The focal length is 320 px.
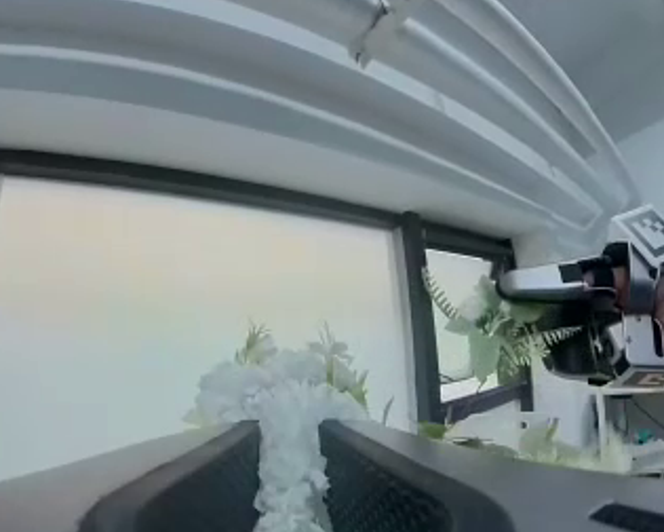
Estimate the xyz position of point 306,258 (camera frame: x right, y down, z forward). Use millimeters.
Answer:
(-90, -27, 1147)

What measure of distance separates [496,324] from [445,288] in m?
1.360

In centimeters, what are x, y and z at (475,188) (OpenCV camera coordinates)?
(59.2, -31.1, 126.8)

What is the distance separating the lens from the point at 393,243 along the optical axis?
4.608ft

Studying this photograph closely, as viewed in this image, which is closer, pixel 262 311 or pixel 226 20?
pixel 226 20

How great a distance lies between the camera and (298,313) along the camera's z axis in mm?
1075

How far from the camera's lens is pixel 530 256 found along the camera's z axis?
1735mm

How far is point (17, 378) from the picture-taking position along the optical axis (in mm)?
559

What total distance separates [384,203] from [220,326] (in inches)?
30.88

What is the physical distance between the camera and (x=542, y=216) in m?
1.610

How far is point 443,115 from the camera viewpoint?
1.083 meters

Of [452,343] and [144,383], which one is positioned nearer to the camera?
[144,383]

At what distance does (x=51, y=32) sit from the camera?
1.574 ft

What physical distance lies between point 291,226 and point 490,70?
2.766 ft

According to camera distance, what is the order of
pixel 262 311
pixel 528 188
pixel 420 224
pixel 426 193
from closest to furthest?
pixel 262 311 → pixel 426 193 → pixel 420 224 → pixel 528 188

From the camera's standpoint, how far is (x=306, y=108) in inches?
34.72

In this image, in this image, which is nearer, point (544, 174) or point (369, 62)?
point (369, 62)

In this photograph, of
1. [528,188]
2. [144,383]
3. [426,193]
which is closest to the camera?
[144,383]

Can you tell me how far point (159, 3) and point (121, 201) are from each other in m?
0.568

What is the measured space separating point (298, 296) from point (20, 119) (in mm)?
984

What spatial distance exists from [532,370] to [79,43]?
2.341 metres

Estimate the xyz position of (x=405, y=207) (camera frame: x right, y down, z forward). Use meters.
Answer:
(0.307, -0.238, 1.316)

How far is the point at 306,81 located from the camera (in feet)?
2.847
